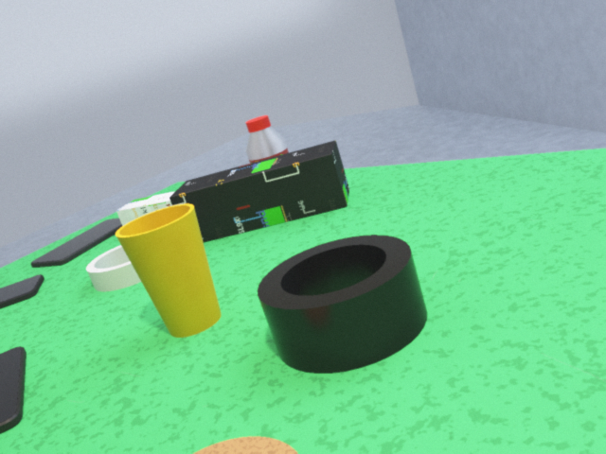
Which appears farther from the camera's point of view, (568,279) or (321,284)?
(321,284)

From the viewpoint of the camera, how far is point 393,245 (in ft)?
1.433

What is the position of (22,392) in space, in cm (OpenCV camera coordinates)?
(-22.4, 13.2, 49.5)

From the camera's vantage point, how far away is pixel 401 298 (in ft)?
1.293

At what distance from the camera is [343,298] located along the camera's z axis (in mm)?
381

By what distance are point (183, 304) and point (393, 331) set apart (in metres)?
0.188

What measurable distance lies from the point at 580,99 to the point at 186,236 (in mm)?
3196

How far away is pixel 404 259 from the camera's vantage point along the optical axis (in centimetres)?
40.8

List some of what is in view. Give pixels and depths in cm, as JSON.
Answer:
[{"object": "cup", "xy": [173, 268], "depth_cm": 48.8}]

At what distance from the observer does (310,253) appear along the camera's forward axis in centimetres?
47.0

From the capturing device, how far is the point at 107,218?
3.461 feet

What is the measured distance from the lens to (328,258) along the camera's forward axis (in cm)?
46.8

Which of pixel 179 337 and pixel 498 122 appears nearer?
pixel 179 337

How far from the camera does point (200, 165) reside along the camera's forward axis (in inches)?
225.22

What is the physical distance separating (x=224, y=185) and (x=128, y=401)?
331mm

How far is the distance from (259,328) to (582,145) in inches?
116.31

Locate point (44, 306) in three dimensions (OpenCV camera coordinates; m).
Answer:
(-0.291, 0.090, 0.700)

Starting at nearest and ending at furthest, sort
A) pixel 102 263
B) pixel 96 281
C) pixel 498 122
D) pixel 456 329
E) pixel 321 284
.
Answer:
pixel 456 329 < pixel 321 284 < pixel 96 281 < pixel 102 263 < pixel 498 122
